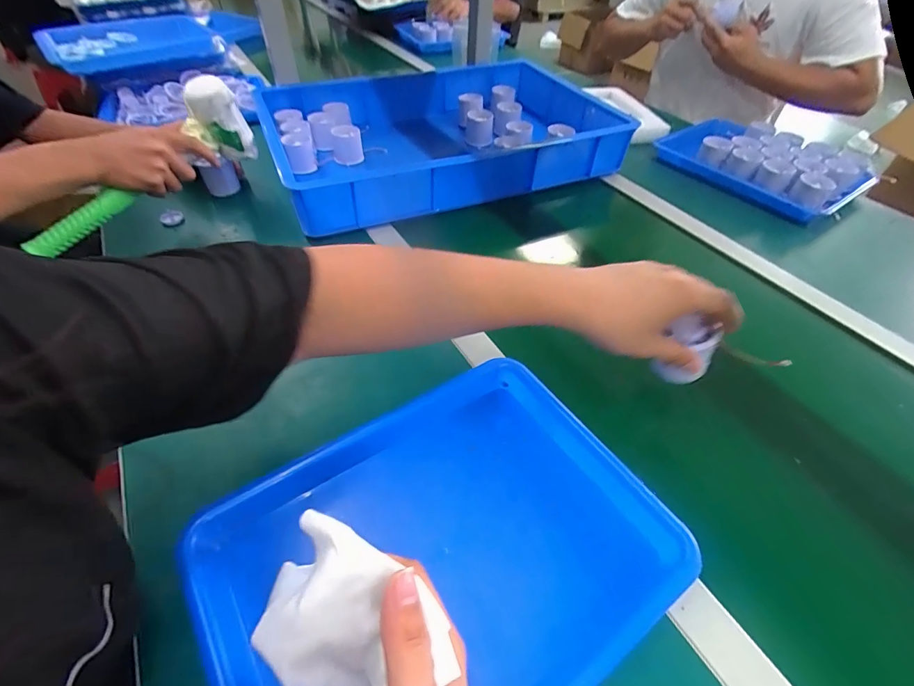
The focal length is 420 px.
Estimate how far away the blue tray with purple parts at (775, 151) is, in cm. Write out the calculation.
Endpoints: (660, 140), (858, 196)
Physical size ≈ 37.5 cm
Size in pixels = √((858 - 660)² + (196 - 140)²) = 206 px
Depth = focal length × physical size / size in pixels = 420 × 37.5 / 206 = 76.5 cm
